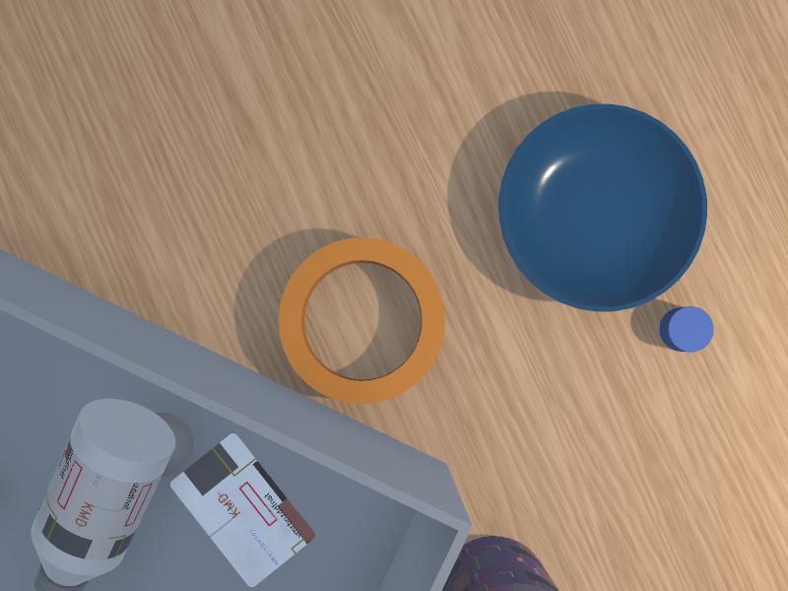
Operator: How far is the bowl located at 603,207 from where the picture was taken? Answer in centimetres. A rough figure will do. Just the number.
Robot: 67
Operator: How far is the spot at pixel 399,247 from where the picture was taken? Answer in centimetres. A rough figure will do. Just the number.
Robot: 65
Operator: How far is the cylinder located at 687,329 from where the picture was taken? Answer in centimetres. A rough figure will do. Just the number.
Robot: 65
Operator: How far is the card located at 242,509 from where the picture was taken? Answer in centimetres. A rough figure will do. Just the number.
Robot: 66
